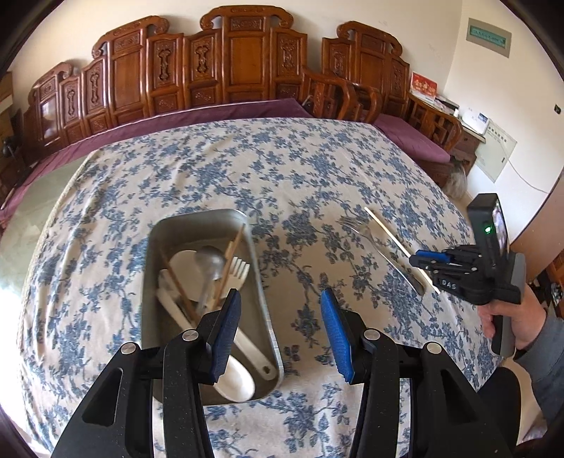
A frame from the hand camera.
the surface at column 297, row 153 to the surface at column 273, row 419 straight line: 18.8 inches.
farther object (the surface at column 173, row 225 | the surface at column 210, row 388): The surface at column 173, row 225.
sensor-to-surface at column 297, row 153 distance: 18.0 inches.
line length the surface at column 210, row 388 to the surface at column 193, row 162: 16.0 inches.
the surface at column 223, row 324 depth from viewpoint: 3.6 inches.
